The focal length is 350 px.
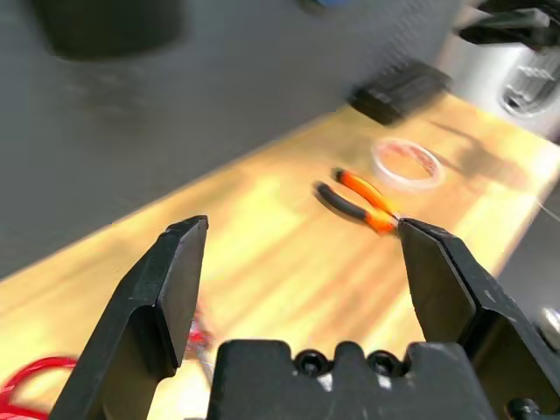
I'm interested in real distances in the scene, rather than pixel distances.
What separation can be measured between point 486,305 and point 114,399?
8.0 cm

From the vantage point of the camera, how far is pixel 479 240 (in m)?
0.373

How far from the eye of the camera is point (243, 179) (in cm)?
39.6

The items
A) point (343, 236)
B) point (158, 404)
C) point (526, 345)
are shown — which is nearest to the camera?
point (526, 345)

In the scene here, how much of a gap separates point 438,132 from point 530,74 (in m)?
0.476

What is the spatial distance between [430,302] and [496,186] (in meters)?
0.426

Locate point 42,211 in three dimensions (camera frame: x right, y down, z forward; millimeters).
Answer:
(-185, 1, 271)

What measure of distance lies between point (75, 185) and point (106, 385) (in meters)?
0.258

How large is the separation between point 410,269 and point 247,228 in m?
0.247

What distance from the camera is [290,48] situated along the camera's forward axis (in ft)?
1.197

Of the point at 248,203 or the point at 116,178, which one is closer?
the point at 116,178

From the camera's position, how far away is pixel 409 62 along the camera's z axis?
608 mm

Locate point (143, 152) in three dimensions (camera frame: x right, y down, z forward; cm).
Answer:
(-12.0, -5.1, 30.8)

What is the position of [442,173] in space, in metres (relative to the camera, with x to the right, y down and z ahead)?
(0.215, -0.047, 0.447)

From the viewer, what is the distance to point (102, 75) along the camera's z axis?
0.242 m

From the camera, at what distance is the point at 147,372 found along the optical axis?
3.22 inches

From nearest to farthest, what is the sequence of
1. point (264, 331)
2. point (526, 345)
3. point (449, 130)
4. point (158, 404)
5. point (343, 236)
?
point (526, 345) → point (158, 404) → point (264, 331) → point (343, 236) → point (449, 130)

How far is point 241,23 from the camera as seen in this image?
0.302 meters

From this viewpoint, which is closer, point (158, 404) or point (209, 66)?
point (158, 404)

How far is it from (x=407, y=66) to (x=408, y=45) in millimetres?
36

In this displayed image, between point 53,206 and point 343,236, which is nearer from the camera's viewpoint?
point 53,206

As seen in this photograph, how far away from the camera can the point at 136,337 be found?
7.7cm

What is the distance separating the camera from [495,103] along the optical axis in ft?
2.722
